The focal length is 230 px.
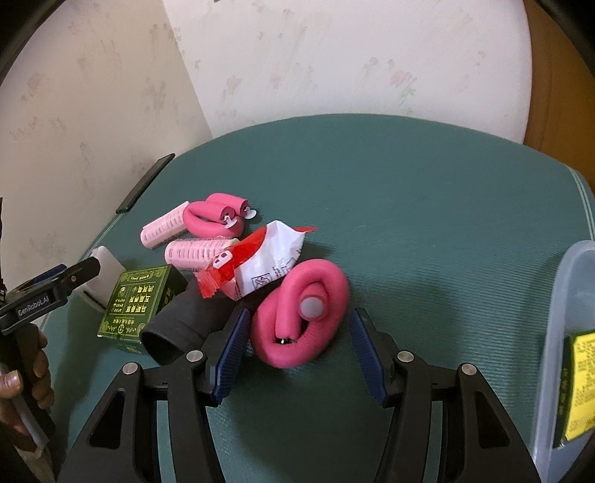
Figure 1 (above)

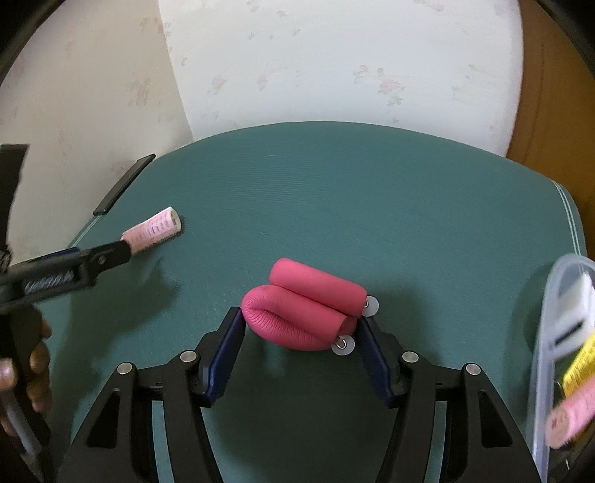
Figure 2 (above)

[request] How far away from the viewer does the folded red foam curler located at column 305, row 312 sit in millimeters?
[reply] 97
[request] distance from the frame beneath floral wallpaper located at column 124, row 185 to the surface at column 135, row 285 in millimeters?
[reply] 274
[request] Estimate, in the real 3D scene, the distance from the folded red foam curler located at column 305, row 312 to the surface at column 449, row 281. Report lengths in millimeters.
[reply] 99
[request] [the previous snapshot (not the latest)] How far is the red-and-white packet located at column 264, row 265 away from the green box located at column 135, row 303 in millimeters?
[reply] 103
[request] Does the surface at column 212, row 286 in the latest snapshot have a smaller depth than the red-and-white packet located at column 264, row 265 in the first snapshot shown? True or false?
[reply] False
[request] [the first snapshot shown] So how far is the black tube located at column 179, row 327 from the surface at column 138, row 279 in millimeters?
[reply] 82
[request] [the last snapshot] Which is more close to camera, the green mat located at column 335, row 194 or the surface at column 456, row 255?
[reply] surface at column 456, row 255
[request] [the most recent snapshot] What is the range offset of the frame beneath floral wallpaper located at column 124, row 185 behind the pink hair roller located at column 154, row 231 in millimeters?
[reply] 131
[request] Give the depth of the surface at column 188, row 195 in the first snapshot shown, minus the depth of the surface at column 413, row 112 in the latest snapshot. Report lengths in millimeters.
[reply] -98
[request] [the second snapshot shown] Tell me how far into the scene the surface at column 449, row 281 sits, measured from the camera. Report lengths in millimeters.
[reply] 124
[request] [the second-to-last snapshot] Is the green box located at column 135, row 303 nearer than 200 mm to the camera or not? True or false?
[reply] True
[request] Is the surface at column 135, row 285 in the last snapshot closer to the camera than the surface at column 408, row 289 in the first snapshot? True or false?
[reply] False
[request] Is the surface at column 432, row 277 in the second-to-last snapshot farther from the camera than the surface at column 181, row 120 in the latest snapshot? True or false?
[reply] False
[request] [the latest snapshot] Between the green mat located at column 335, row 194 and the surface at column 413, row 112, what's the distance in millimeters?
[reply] 363
